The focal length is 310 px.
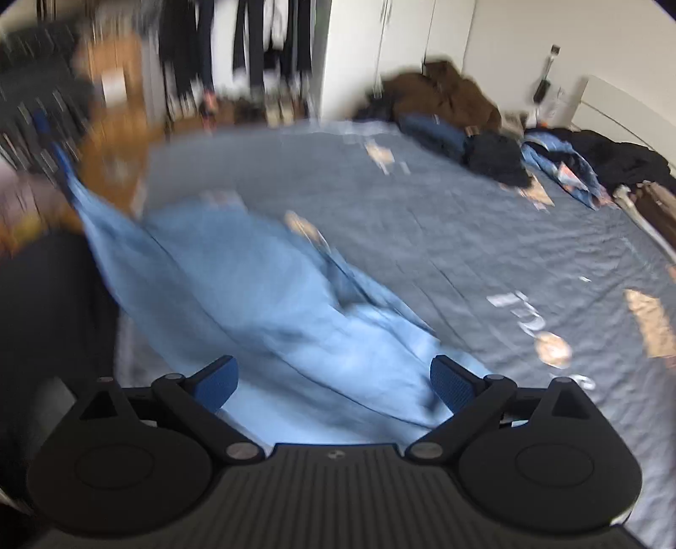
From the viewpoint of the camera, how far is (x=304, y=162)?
0.663m

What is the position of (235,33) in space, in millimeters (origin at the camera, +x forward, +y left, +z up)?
(1508, 657, 1662)

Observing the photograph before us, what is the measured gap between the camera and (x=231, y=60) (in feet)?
5.543

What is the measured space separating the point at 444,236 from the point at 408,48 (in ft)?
6.663

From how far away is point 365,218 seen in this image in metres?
0.522

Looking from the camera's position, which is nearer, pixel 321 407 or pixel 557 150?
pixel 321 407

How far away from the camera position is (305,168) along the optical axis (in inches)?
25.15

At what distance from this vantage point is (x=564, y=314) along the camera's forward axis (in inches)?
15.87

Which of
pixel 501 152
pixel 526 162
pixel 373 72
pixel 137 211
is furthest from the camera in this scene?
pixel 373 72

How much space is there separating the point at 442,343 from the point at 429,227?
0.774ft

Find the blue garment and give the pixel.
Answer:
(262, 304)

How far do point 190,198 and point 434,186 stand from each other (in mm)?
499

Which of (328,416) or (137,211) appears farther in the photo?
(137,211)

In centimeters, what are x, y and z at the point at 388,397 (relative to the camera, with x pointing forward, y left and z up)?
(28.8, -5.1, -10.9)

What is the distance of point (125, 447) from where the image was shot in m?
0.048

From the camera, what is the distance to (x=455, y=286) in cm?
42.5

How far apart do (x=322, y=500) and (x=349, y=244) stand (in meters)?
0.440

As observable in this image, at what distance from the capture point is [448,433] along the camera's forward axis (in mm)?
61
